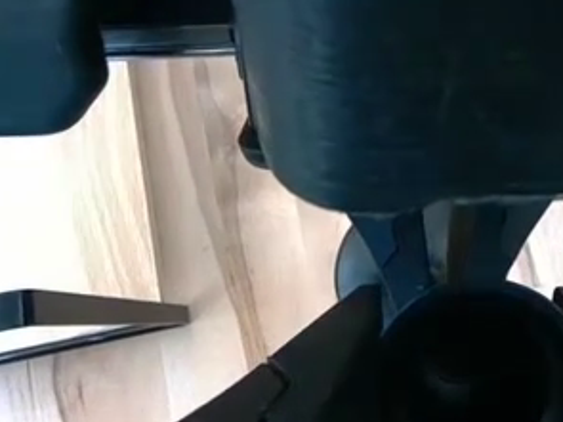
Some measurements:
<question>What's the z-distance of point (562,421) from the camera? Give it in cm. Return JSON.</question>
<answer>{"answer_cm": 8.2}</answer>
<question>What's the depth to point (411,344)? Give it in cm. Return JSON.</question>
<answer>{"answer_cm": 8.9}</answer>
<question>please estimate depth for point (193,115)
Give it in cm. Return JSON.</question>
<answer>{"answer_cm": 39.0}</answer>
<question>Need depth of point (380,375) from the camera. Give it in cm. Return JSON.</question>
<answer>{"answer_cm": 8.8}</answer>
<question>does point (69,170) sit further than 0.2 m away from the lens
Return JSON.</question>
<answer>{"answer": true}</answer>
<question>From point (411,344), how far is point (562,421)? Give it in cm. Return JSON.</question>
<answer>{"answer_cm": 2.4}</answer>
